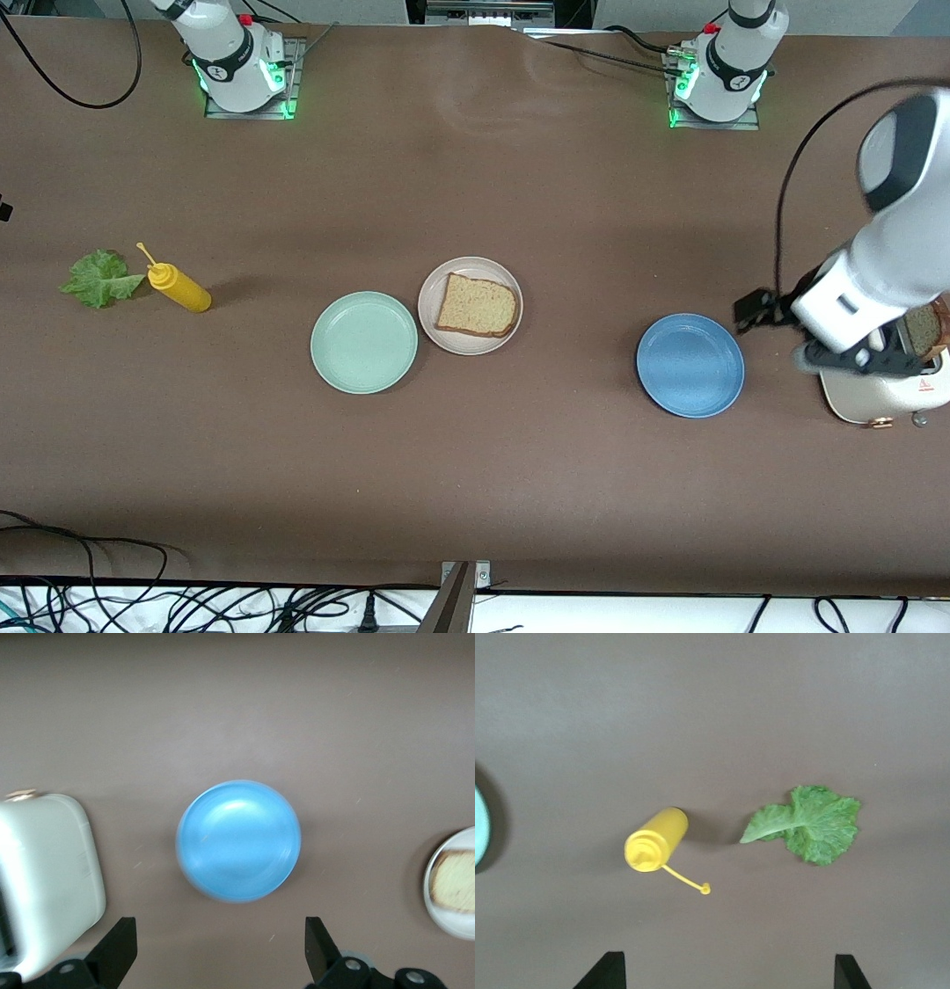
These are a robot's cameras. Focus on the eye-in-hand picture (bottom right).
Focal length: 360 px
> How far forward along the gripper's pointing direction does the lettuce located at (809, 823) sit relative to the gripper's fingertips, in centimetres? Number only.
35
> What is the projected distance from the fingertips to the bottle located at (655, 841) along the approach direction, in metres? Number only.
0.22
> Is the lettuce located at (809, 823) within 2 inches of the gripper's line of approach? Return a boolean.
false
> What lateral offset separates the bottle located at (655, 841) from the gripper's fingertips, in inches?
left: 4
